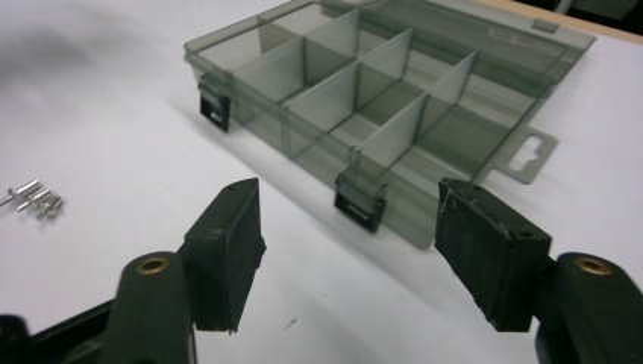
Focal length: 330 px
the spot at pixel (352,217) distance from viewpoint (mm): 171
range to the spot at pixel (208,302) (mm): 69
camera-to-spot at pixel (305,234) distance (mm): 172
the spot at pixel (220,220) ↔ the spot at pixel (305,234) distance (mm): 102
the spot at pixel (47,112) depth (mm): 237
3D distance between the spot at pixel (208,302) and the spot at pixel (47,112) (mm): 253
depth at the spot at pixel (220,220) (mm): 73
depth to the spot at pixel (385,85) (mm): 199
